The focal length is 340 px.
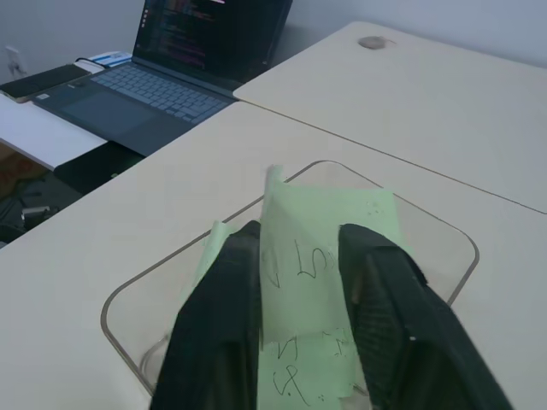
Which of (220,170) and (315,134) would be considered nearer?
(220,170)

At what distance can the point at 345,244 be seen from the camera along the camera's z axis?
8.7 cm

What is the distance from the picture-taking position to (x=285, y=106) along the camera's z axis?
42.4 centimetres

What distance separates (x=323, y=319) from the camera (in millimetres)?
96

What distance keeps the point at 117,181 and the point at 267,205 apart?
0.229 meters

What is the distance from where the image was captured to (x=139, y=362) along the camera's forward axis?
18.5 centimetres

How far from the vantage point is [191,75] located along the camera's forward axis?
74.6 cm

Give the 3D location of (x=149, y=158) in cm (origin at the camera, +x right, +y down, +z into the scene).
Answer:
(-11.8, -4.6, 32.0)

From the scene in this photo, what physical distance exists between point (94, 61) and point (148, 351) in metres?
0.841

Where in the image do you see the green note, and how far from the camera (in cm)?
(311, 257), 10.0 cm

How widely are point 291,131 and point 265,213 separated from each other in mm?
297

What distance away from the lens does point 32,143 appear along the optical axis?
558 millimetres

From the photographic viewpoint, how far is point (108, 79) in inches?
28.64

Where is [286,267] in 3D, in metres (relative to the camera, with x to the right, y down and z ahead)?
(0.004, 0.018, 0.096)

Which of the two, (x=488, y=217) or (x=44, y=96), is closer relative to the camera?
(x=488, y=217)

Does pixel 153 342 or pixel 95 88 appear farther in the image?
pixel 95 88

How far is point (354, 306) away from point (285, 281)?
0.021 meters

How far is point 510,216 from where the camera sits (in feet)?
1.011

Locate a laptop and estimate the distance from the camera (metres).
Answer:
(184, 51), 0.733 metres
